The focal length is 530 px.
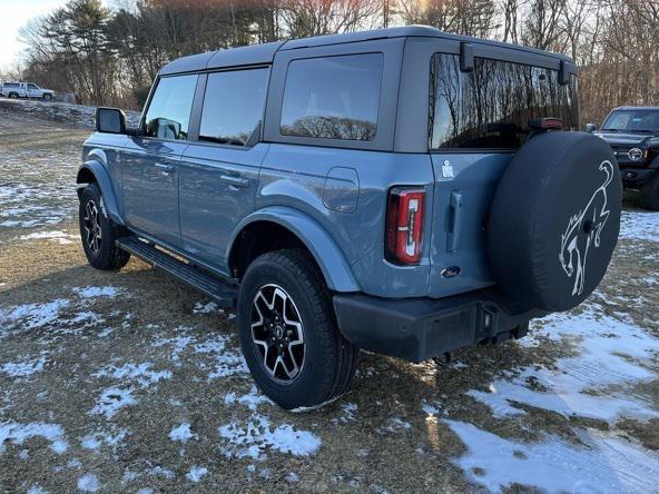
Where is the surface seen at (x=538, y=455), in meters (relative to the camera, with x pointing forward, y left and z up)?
(2.65, -1.04, -1.04)

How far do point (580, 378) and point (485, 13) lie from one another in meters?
26.2

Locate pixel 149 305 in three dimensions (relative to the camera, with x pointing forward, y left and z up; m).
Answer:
(4.55, 1.54, -0.50)

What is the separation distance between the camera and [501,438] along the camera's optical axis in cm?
278

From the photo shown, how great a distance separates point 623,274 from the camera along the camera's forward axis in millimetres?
5734

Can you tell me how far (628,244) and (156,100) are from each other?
6.13 metres

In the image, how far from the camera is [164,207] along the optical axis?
413cm

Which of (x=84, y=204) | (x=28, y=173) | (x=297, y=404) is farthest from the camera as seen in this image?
(x=28, y=173)

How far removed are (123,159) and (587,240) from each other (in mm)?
3782

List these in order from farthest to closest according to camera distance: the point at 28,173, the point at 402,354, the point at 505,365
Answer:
1. the point at 28,173
2. the point at 505,365
3. the point at 402,354

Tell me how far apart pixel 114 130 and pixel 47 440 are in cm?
279

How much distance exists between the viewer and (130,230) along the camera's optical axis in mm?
5020

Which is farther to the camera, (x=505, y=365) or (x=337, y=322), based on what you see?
(x=505, y=365)

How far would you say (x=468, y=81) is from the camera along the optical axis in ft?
8.55

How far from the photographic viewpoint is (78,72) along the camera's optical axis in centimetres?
4749

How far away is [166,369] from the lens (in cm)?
346

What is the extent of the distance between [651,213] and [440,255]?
8631 mm

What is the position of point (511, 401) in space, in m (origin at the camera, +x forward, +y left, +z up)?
(3.16, -1.09, -0.92)

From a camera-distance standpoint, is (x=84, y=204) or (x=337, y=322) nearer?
(x=337, y=322)

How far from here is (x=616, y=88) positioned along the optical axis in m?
22.0

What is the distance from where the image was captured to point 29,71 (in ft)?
173

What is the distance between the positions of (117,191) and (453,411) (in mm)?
3575
